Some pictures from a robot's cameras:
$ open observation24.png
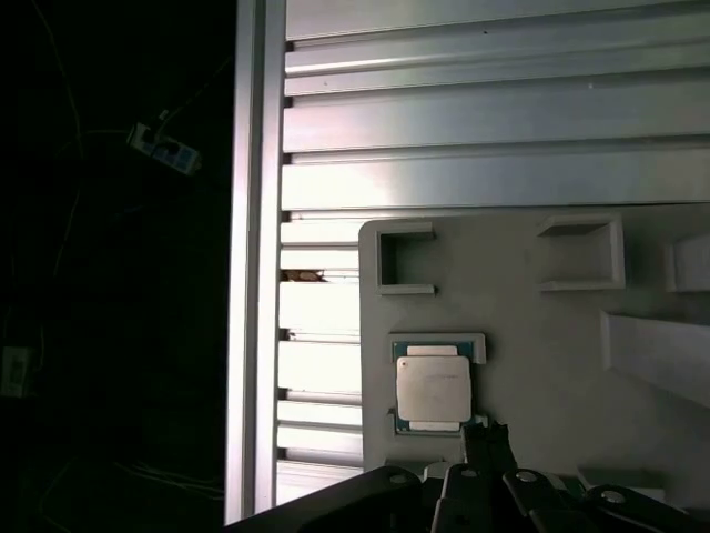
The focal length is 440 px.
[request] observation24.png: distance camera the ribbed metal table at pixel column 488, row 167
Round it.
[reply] 27 centimeters
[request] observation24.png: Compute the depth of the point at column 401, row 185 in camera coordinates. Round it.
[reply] 28 centimeters
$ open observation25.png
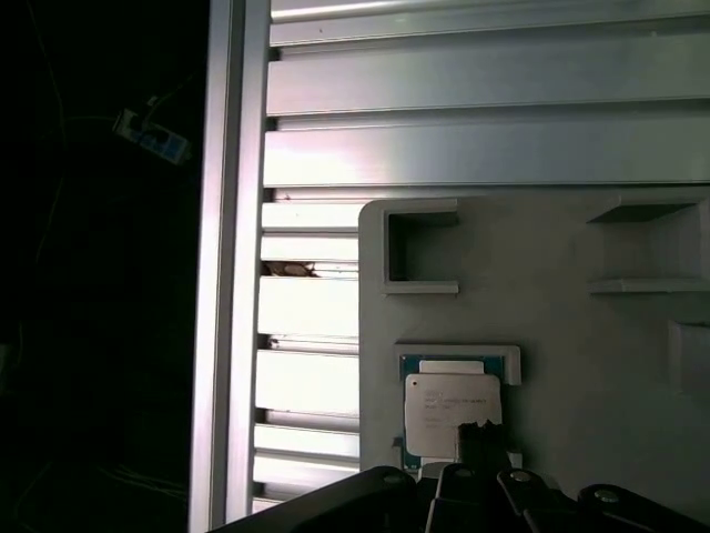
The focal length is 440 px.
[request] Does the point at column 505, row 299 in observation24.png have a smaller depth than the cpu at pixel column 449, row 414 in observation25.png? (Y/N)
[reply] N
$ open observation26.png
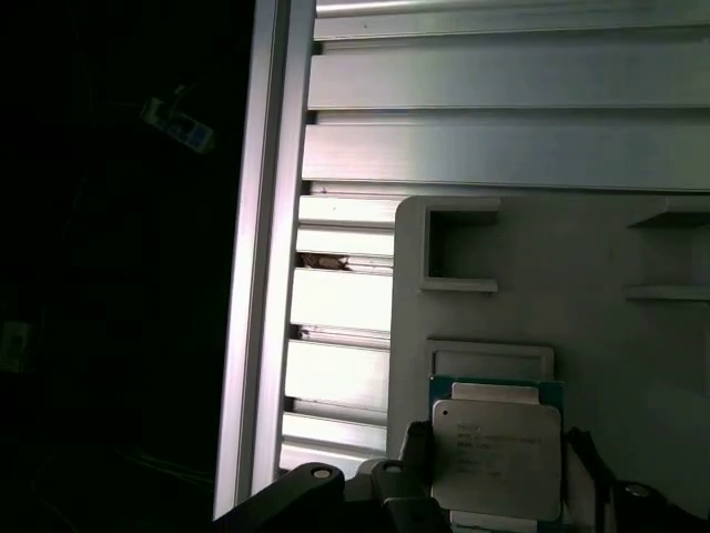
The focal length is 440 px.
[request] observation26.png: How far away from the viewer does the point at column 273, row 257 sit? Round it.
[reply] 23 centimeters
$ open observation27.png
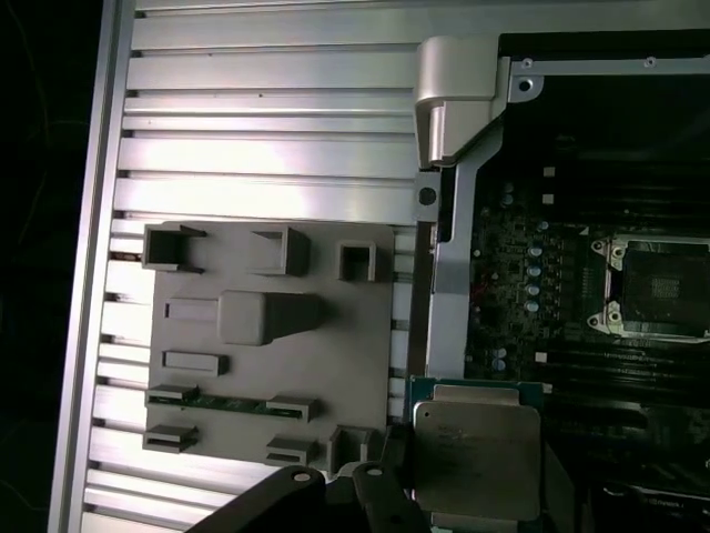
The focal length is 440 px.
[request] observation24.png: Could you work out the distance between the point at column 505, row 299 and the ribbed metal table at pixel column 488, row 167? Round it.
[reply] 8 centimeters
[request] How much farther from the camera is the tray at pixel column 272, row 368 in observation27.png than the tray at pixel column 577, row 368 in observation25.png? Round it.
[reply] 16 centimeters
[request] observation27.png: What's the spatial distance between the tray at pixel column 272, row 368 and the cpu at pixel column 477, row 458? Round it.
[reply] 25 centimeters
